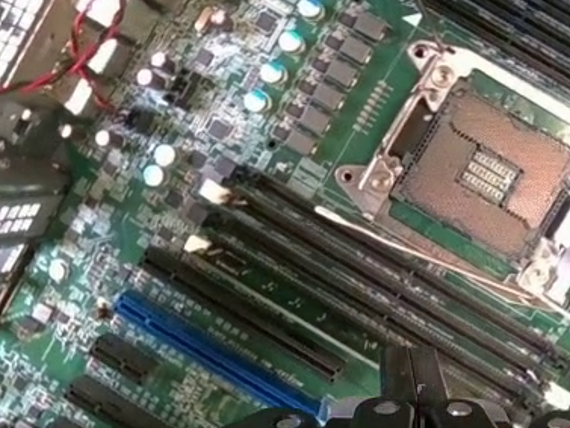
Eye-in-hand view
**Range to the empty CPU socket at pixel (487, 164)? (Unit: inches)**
8.8 in

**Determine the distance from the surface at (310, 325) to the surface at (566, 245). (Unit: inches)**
4.1 in

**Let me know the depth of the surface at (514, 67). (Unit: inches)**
8.7 in

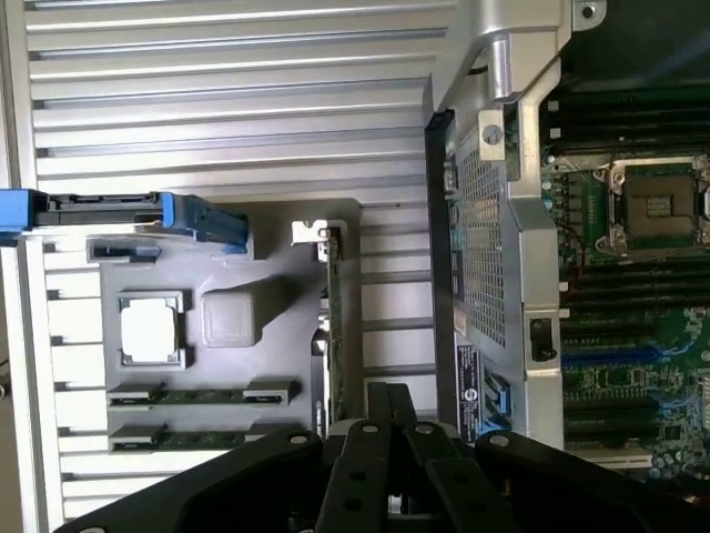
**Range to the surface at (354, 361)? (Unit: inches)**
14.4 in

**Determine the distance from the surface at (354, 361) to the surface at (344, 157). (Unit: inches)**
6.7 in

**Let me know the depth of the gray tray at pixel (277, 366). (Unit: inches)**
14.2 in

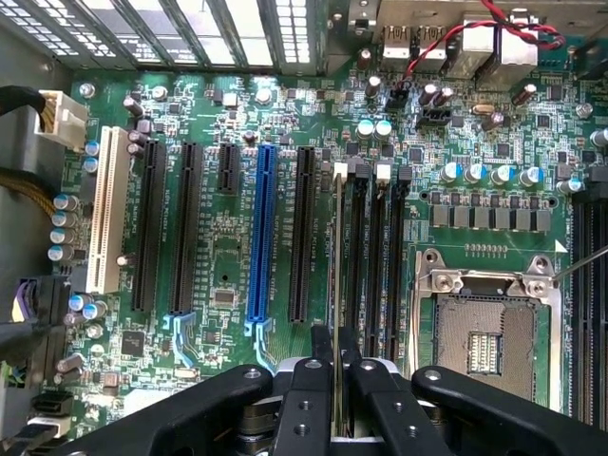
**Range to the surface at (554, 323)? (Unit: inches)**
7.4 in

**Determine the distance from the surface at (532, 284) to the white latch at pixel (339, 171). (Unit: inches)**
4.4 in

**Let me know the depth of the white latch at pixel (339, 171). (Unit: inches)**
7.1 in

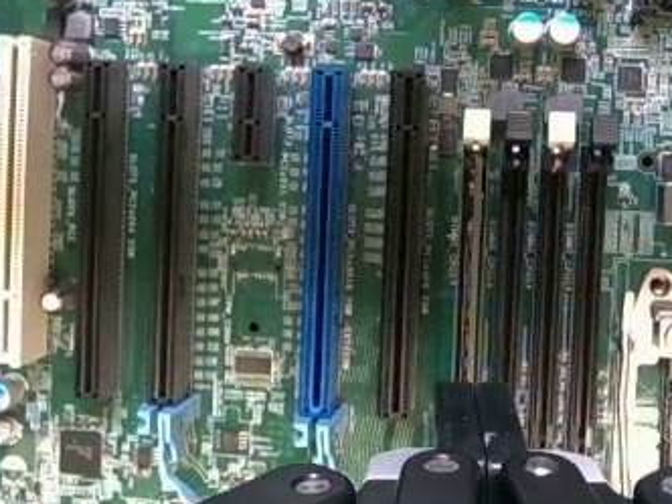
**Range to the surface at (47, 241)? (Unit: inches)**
8.9 in

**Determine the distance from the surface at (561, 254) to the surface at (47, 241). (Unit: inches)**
5.5 in

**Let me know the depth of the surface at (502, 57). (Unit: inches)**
8.1 in

